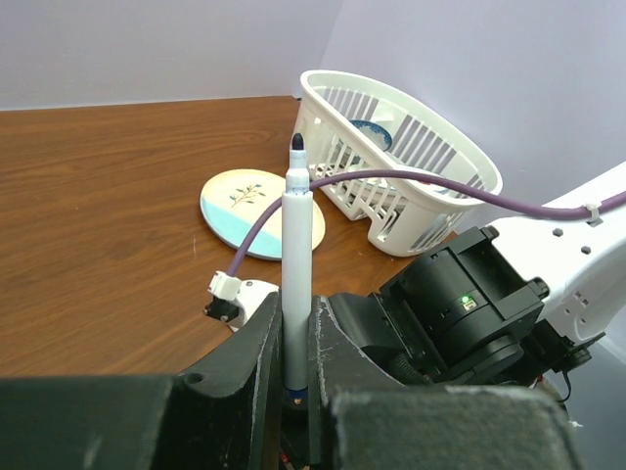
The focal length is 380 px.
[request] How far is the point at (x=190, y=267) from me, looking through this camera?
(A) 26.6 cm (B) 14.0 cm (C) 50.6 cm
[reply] C
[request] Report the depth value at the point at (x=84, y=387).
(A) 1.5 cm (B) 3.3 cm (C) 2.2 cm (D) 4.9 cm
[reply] B
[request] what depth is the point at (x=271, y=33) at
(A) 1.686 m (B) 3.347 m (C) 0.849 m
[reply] C
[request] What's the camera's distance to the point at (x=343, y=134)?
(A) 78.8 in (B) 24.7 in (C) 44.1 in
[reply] B
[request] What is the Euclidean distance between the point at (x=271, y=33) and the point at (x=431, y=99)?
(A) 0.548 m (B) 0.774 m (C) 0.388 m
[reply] C
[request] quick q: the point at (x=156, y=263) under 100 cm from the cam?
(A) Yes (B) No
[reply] A
